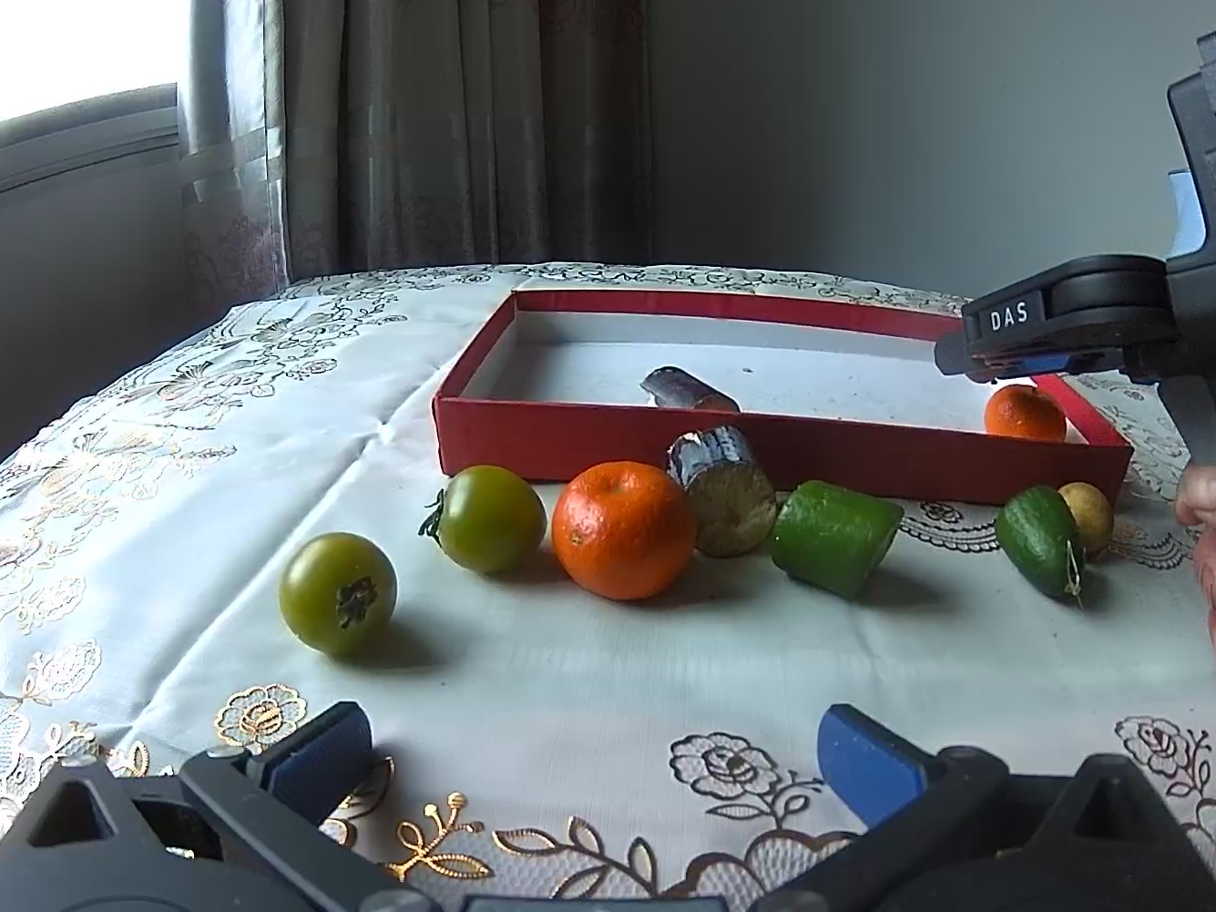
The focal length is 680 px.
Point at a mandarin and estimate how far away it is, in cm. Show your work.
Location: (622, 528)
Edge pixels: (551, 530), (695, 530)
Size in the image = 695 - 551 = 144 px
Real size: about 4.3 cm
Distance = focal length * real size / size in the image = 680 * 4.3 / 144 = 20.3 cm
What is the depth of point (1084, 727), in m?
0.155
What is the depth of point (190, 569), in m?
0.221
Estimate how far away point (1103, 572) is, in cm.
21.9
